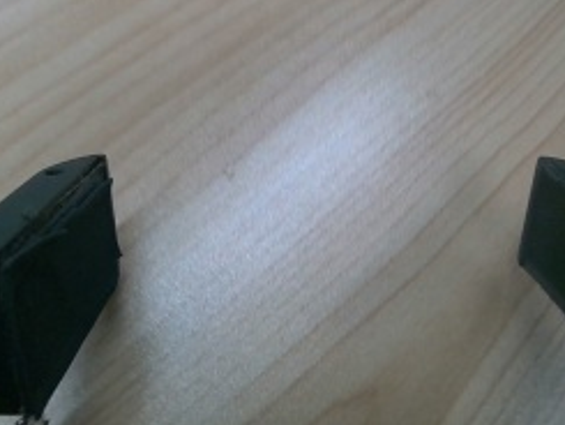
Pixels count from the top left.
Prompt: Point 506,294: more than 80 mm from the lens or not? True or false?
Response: true

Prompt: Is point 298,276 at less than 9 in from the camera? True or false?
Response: true

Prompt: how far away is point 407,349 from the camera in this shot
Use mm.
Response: 100 mm

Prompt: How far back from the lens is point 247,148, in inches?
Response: 4.6 in

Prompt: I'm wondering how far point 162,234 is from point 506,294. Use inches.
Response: 2.9 in

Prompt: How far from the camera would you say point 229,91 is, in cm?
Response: 12.3 cm

